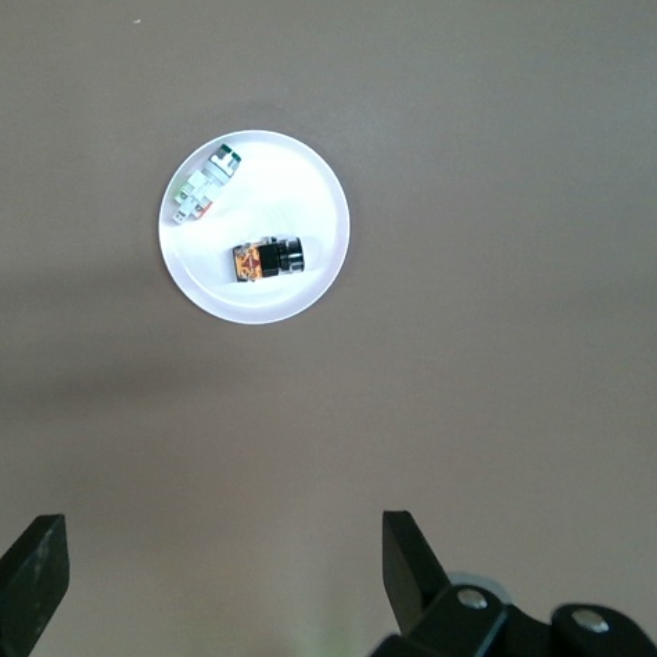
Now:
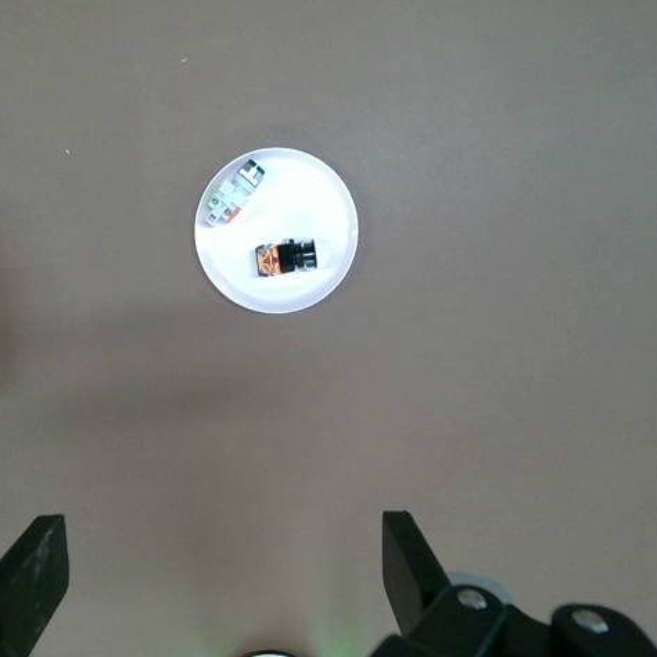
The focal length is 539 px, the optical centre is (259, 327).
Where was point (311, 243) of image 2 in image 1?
[296, 242]
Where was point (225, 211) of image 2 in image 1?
[195, 207]
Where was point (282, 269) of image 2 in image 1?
[263, 273]
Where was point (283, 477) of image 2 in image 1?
[268, 502]
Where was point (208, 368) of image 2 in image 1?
[180, 387]
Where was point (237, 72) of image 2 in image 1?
[204, 37]
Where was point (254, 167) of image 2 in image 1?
[228, 153]
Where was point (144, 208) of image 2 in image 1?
[96, 203]
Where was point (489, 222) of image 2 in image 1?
[491, 213]
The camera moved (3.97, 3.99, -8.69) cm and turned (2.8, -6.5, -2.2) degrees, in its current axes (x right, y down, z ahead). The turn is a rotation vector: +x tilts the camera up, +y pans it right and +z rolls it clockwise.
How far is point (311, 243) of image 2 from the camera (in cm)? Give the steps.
In image 1: (296, 242)
Lens distortion: small
With the camera's turn undone = (296, 242) rotated by (-2.8, 6.5, 2.2) degrees = (361, 270)
Shift in x = 361 - 311 = 50 px
Pixels from centre = 361 - 259 = 102 px
Depth = (focal length × move right - pixels from centre × move ahead) / shift = (539 × 3.97 - 102 × (-8.69)) / 50 = (2139.83 - (-886.38)) / 50 = 3026.21 / 50 = 60.5 cm
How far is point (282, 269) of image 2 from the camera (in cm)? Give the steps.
In image 1: (263, 273)
Lens distortion: small
With the camera's turn undone = (263, 273) rotated by (-2.8, 6.5, 2.2) degrees = (326, 301)
Shift in x = 326 - 282 = 44 px
Pixels from centre = 326 - 259 = 67 px
Depth = (focal length × move right - pixels from centre × move ahead) / shift = (539 × 3.97 - 67 × (-8.69)) / 44 = (2139.83 - (-582.23)) / 44 = 2722.06 / 44 = 61.9 cm
